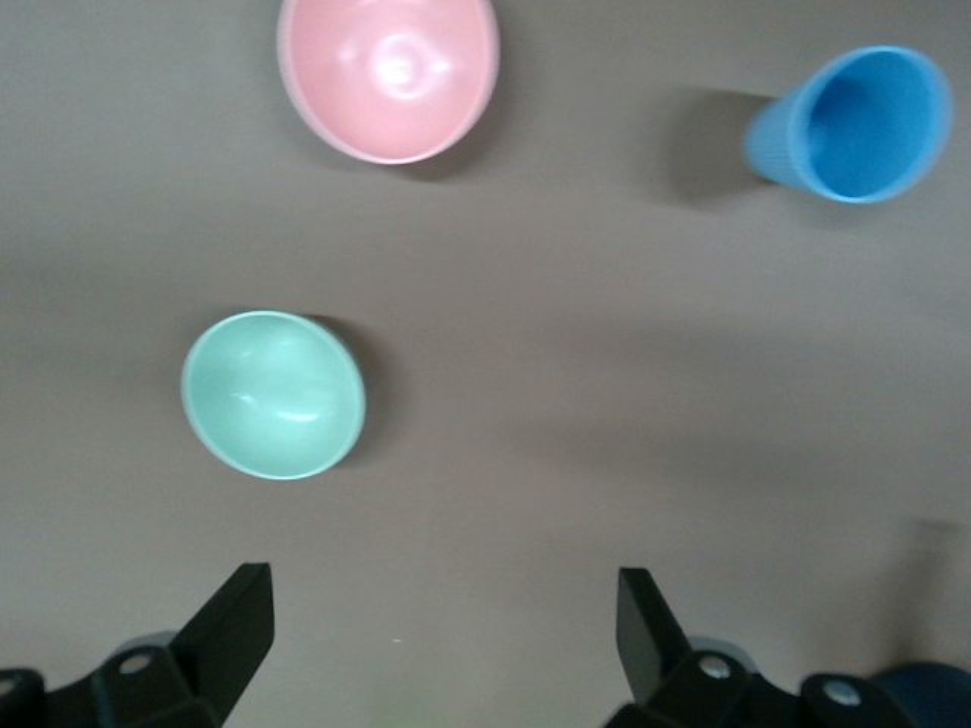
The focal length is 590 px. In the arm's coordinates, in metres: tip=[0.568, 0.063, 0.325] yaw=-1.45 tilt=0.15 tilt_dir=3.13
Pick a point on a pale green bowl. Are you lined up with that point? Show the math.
Pale green bowl: at (273, 395)
Where the gripper would land: (479, 334)
Offset right in the image ≈ -0.172 m
Offset up in the image ≈ -0.051 m
Image right, in the arm's axes = (cos(yaw), sin(yaw)) = (cos(-1.45), sin(-1.45)) = (0.121, -0.993)
Image up, in the arm's axes = (-sin(yaw), cos(yaw)) = (0.993, 0.121)
Move = offset right × image right + offset up × image up = -0.172 × (0.121, -0.993) + (-0.051) × (0.993, 0.121) = (-0.071, 0.165) m
Target = tip + move = (0.568, 0.063) + (-0.071, 0.165) = (0.497, 0.228) m
Length of the move = √((-0.071)² + 0.165²) = 0.180 m
Lined up (within 0.02 m)? 0.180 ≥ 0.02, so no
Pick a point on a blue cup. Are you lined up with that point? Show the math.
Blue cup: at (848, 126)
Where the gripper would land: (479, 334)
Offset right in the image ≈ 0.253 m
Offset up in the image ≈ 0.153 m
Image right, in the arm's axes = (cos(yaw), sin(yaw)) = (cos(-1.45), sin(-1.45)) = (0.121, -0.993)
Image up, in the arm's axes = (-sin(yaw), cos(yaw)) = (0.993, 0.121)
Move = offset right × image right + offset up × image up = 0.253 × (0.121, -0.993) + 0.153 × (0.993, 0.121) = (0.183, -0.233) m
Target = tip + move = (0.568, 0.063) + (0.183, -0.233) = (0.751, -0.170) m
Length of the move = √(0.183² + (-0.233)²) = 0.296 m
Lined up (within 0.02 m)? 0.296 ≥ 0.02, so no
